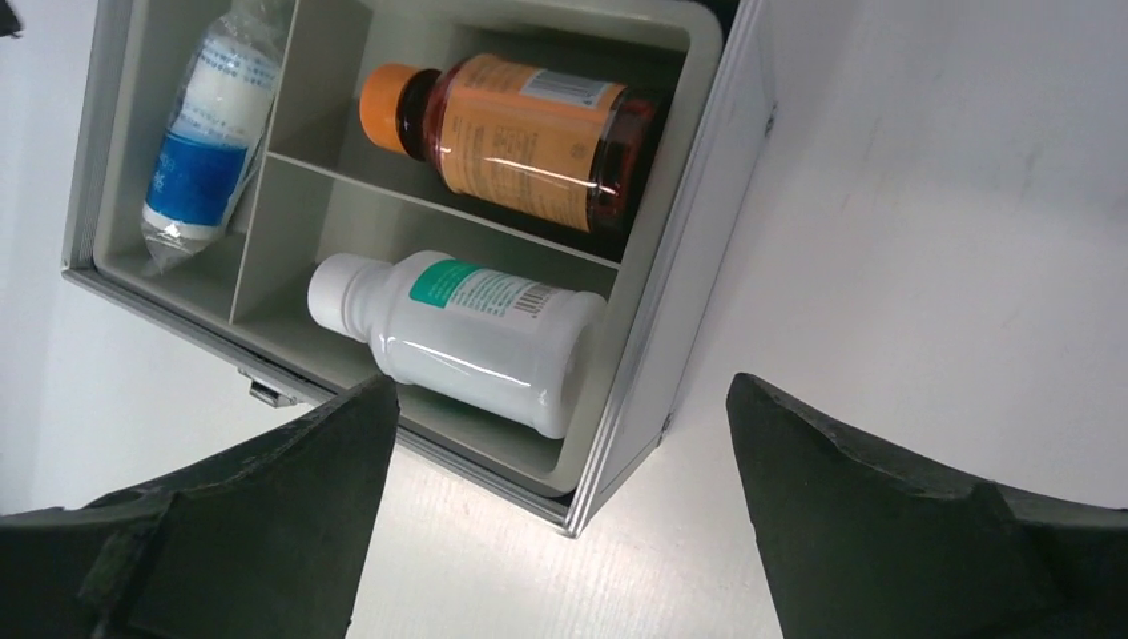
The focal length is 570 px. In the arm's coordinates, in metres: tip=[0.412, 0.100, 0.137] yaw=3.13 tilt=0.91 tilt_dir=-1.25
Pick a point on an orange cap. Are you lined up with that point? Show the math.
Orange cap: pixel (383, 107)
Spot straight below the gripper: (581, 378)
Error right in the image ~ -0.067 m
Error up in the image ~ 0.084 m
Image right, in the arm's axes = (cos(yaw), sin(yaw)) = (cos(3.13), sin(3.13)) = (-1.000, 0.012)
Image up, in the arm's axes = (-sin(yaw), cos(yaw)) = (-0.012, -1.000)
Move = error right * image right + error up * image up = -0.067 * (-1.000, 0.012) + 0.084 * (-0.012, -1.000) = (0.066, -0.085) m
Target = tip + move = (0.412, 0.100) + (0.066, -0.085) = (0.478, 0.015) m
Distance to move = sqrt(0.066**2 + (-0.085)**2) = 0.108 m
Lined up (within 0.02 m)? 0.108 >= 0.02, so no
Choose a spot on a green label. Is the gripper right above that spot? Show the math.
Green label: pixel (443, 281)
Spot straight below the gripper: (581, 378)
Error right in the image ~ -0.045 m
Error up in the image ~ 0.028 m
Image right, in the arm's axes = (cos(yaw), sin(yaw)) = (cos(3.13), sin(3.13)) = (-1.000, 0.012)
Image up, in the arm's axes = (-sin(yaw), cos(yaw)) = (-0.012, -1.000)
Move = error right * image right + error up * image up = -0.045 * (-1.000, 0.012) + 0.028 * (-0.012, -1.000) = (0.045, -0.029) m
Target = tip + move = (0.412, 0.100) + (0.045, -0.029) = (0.457, 0.071) m
Distance to move = sqrt(0.045**2 + (-0.029)**2) = 0.054 m
Lined up (within 0.02 m)? 0.054 >= 0.02, so no
